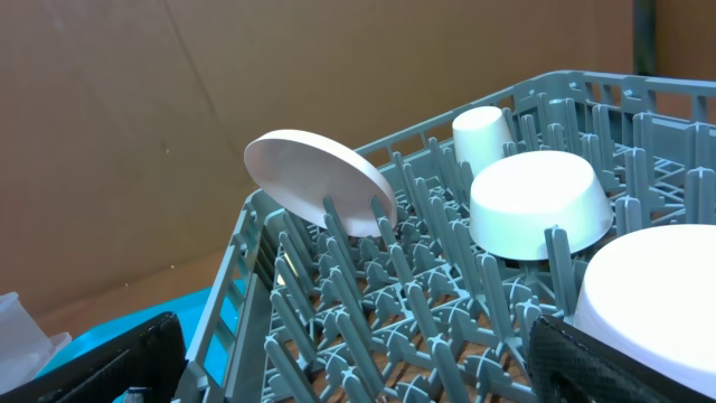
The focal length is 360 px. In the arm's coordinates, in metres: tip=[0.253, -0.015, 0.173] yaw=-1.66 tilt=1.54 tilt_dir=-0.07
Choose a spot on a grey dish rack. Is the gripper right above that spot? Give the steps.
Grey dish rack: pixel (394, 302)
Where the gripper would land: below the image
Error right in the image ≈ -0.024 m
Error up in the image ≈ 0.191 m
Image right, in the arm's axes = (cos(yaw), sin(yaw)) = (cos(-1.66), sin(-1.66)) = (-0.089, -0.996)
Image up, in the arm's axes = (-sin(yaw), cos(yaw)) = (0.996, -0.089)
Move = error right × image right + error up × image up = -0.024 × (-0.089, -0.996) + 0.191 × (0.996, -0.089) = (0.192, 0.007) m
Target = tip + move = (0.253, -0.015) + (0.192, 0.007) = (0.445, -0.008) m
Distance to move = √(0.192² + 0.007²) = 0.192 m
Lined up (within 0.02 m)? 0.192 ≥ 0.02, so no
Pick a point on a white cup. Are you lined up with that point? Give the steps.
White cup: pixel (481, 130)
Where the gripper would land: below the image
Error right in the image ≈ 0.116 m
Error up in the image ≈ 0.325 m
Image right, in the arm's axes = (cos(yaw), sin(yaw)) = (cos(-1.66), sin(-1.66)) = (-0.089, -0.996)
Image up, in the arm's axes = (-sin(yaw), cos(yaw)) = (0.996, -0.089)
Move = error right × image right + error up × image up = 0.116 × (-0.089, -0.996) + 0.325 × (0.996, -0.089) = (0.313, -0.144) m
Target = tip + move = (0.253, -0.015) + (0.313, -0.144) = (0.566, -0.159) m
Distance to move = √(0.313² + (-0.144)²) = 0.345 m
Lined up (within 0.02 m)? 0.345 ≥ 0.02, so no
